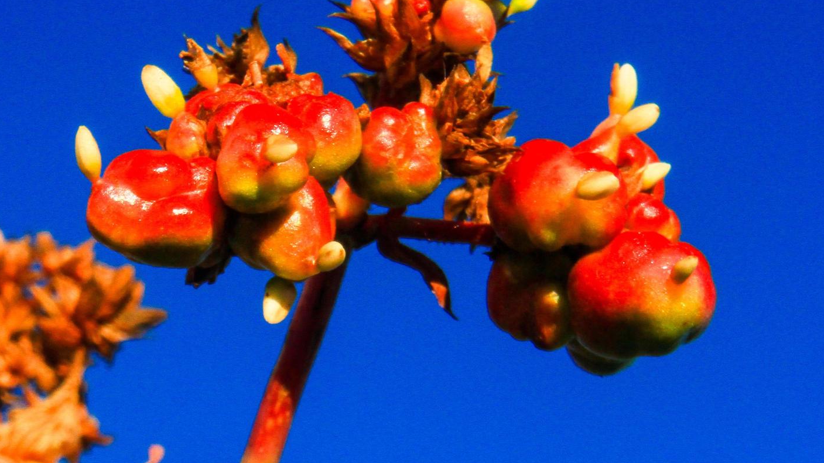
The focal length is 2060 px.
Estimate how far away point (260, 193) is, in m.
0.10
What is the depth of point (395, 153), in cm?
10.2
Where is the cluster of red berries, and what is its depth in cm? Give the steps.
Location: (401, 152)
Endpoints: (81, 131), (705, 260)
Apparent span = √((705 − 81)² + (260 − 131)²) = 637 px
Real span ≈ 3.2 cm
Distance from the camera = focal length × real span / apparent span = 2060 × 3.2 / 637 = 10.3 cm
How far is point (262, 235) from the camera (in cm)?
10.1
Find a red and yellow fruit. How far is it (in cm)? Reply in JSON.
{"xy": [640, 297], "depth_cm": 9.8}
